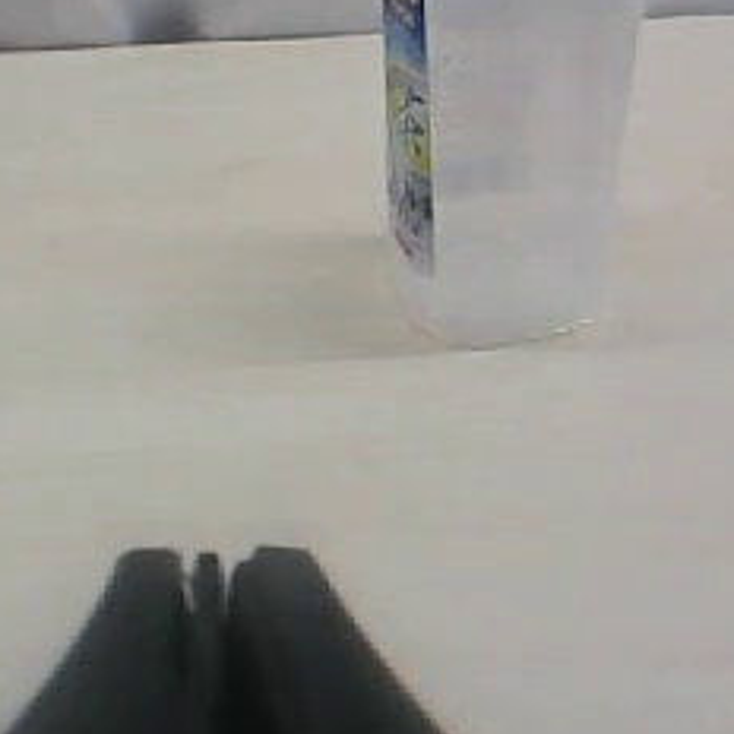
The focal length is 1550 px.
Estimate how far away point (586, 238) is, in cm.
46.6
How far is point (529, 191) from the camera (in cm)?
44.8
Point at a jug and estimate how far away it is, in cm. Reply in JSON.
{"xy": [514, 14], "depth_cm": 41.5}
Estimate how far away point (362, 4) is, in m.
0.67
